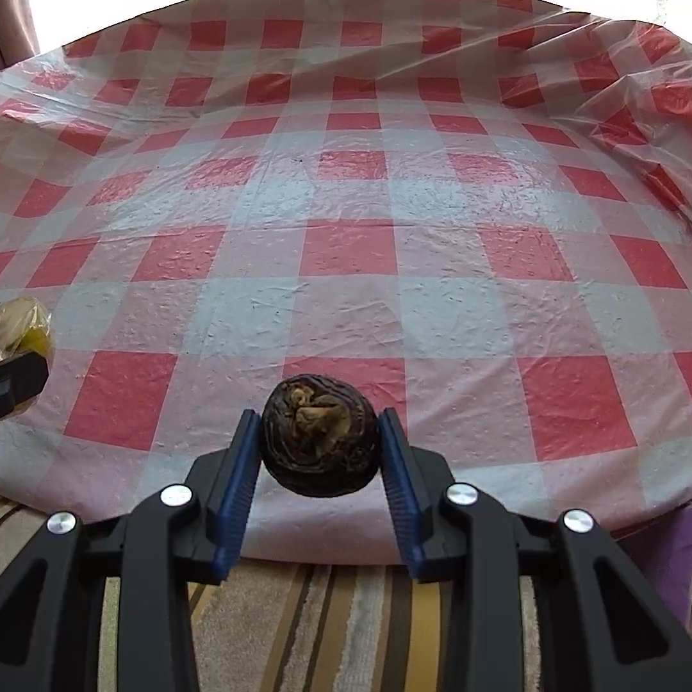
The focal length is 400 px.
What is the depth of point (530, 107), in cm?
40.2
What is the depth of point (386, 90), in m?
0.450
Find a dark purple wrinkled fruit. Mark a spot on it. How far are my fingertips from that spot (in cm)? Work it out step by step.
Where the fingertips would meet: pixel (324, 433), depth ≈ 12.9 cm
Dark purple wrinkled fruit: pixel (321, 433), depth ≈ 10.7 cm
Forward = object depth − fingertip depth = 10.7 − 12.9 = -2.2 cm
Right of the fingertips ≈ -0.1 cm
Down from the fingertips ≈ -0.6 cm
Distance = √(forward² + right² + down²) = √((-2.2)² + (-0.1)² + (-0.6)²) = 2.3 cm
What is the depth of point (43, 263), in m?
0.270
